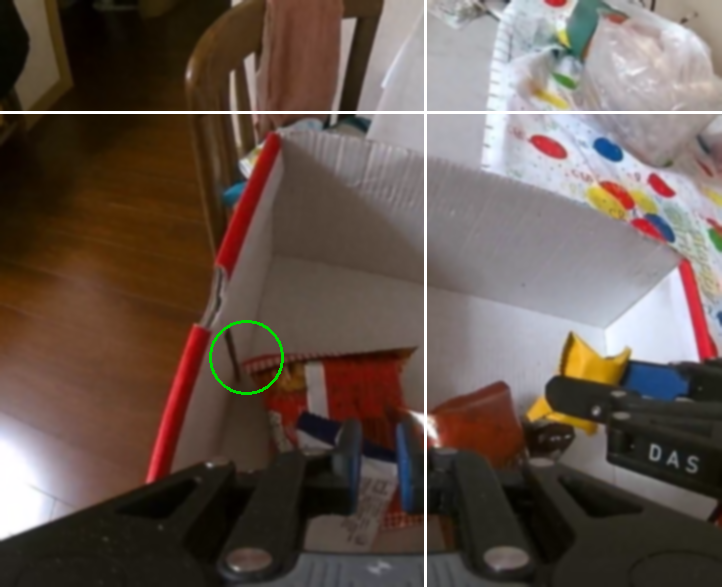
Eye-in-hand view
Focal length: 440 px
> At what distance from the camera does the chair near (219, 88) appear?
0.461 metres
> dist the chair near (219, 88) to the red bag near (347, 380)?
0.406 metres
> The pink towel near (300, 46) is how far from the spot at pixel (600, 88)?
0.431 metres
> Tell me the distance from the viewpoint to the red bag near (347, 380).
0.227 metres
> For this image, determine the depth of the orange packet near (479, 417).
0.207 metres
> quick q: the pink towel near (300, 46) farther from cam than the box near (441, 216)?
Yes
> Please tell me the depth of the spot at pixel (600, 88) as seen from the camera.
0.475 metres
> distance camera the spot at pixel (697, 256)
0.415 metres
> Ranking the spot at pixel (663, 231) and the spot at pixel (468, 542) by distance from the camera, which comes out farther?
The spot at pixel (663, 231)
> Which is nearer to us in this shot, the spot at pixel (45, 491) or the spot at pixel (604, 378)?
The spot at pixel (604, 378)
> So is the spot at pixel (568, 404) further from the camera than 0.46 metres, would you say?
No
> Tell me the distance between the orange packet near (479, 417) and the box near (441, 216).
0.119 metres
